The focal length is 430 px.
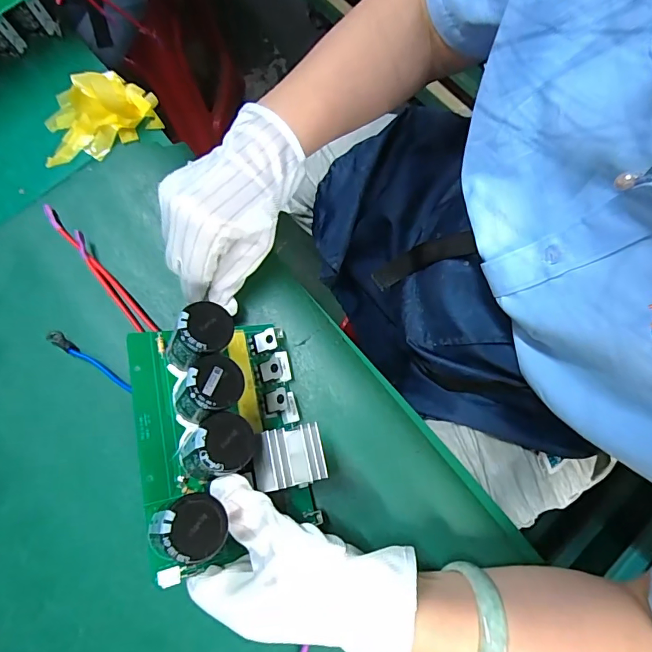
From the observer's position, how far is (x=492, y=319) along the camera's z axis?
41.5cm

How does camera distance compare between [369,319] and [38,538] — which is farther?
[369,319]

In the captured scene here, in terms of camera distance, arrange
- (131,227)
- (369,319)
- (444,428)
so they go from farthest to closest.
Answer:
(369,319), (444,428), (131,227)

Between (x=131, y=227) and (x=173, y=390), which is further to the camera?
(x=131, y=227)

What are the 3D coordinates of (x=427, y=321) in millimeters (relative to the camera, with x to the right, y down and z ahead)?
(109, -5, 467)

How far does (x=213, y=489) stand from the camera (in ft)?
0.863

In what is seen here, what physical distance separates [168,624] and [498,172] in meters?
0.406

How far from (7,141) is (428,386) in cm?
47.3

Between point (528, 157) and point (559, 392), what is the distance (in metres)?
0.166

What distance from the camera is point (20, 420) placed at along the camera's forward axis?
1.145 ft

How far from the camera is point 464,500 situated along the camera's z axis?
0.322 m

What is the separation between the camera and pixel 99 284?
0.359m

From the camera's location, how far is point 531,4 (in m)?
0.257

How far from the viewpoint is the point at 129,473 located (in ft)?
1.112

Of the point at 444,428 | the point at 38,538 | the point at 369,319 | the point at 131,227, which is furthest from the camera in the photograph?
the point at 369,319

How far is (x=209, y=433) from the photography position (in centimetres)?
25.1

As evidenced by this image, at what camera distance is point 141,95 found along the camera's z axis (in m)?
0.404

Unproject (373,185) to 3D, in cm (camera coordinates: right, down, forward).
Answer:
(6.1, -18.1, 56.2)

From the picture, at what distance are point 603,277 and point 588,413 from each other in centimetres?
8.8

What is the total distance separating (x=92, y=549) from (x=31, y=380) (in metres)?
0.141

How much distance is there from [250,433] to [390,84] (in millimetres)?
292

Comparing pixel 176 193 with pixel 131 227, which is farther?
pixel 131 227

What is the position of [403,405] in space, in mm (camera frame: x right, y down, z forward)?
(62, 63, 342)
